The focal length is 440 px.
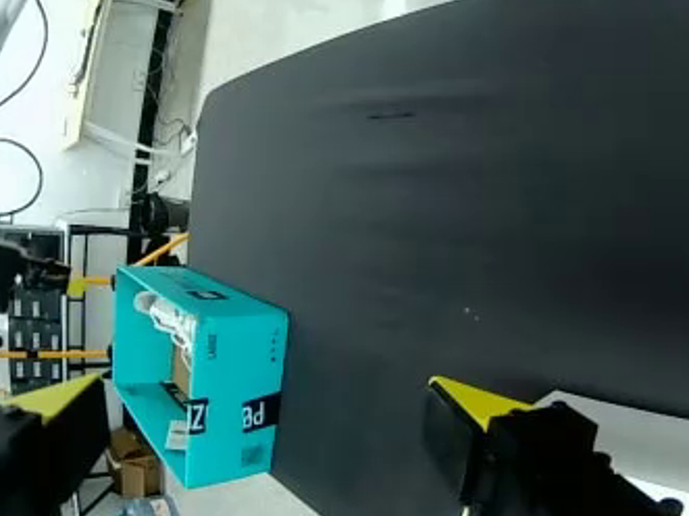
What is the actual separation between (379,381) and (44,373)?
2.810 m

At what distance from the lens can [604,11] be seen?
0.319 m

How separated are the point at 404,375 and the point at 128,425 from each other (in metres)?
3.662

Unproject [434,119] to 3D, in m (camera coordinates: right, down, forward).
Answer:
(0.106, -0.154, 0.476)

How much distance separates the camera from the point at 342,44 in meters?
0.582

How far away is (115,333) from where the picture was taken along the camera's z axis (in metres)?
0.841

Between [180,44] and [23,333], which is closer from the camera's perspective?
[23,333]

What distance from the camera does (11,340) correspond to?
87.01 inches

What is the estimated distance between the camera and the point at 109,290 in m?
3.009

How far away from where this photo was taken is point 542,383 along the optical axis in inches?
14.93

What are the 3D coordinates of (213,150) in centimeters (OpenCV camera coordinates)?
(-26.6, -22.1, 85.5)

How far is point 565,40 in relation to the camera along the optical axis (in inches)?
13.99

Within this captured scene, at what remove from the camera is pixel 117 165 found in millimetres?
2965

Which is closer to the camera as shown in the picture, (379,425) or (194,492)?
(379,425)

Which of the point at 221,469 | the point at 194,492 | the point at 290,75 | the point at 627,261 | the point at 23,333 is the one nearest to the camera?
the point at 627,261

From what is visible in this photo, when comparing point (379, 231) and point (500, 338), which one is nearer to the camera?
point (500, 338)

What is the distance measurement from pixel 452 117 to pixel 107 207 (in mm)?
3138

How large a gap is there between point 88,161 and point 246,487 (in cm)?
251.5

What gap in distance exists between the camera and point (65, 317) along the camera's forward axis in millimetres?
2459

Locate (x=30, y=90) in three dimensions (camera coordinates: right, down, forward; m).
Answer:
(-2.216, -1.210, 2.385)

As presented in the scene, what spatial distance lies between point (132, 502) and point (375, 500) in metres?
3.174

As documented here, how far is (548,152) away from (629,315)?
0.548ft

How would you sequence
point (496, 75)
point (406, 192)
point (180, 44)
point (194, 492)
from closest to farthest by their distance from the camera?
point (496, 75) → point (406, 192) → point (194, 492) → point (180, 44)
